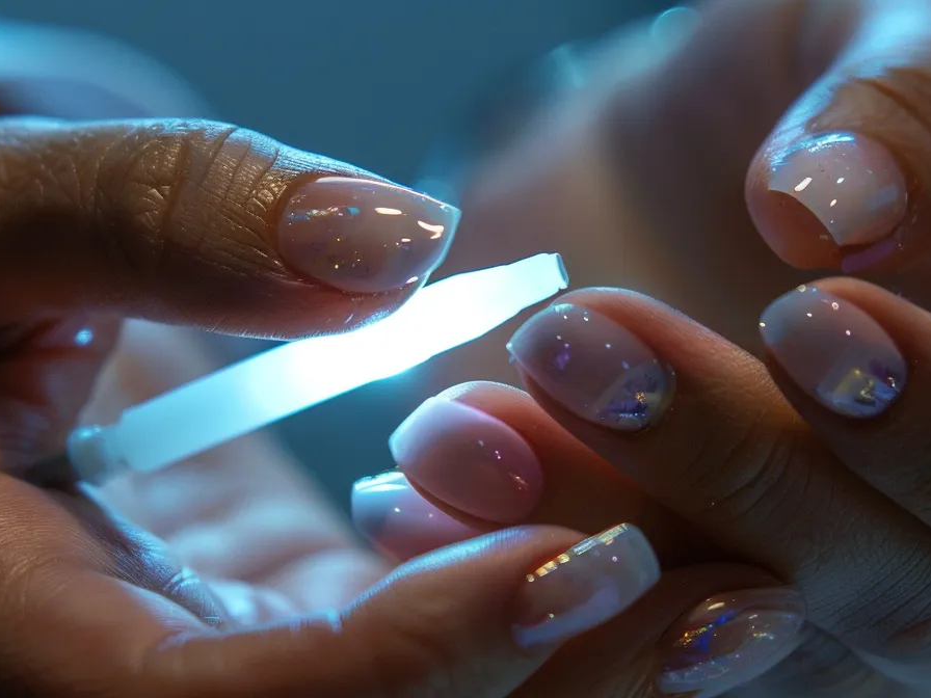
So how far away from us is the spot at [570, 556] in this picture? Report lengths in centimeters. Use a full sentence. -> The camera is separated from the spot at [570, 556] by 10.1 centimetres.
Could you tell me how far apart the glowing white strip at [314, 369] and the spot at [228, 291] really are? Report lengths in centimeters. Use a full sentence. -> Going straight from the glowing white strip at [314, 369] to the spot at [228, 291] covers 1.2 centimetres.
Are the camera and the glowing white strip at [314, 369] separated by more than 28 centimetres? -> no
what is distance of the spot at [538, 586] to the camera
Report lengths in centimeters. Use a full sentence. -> Relative to the camera, the spot at [538, 586] sits at a depth of 10.0 centimetres.
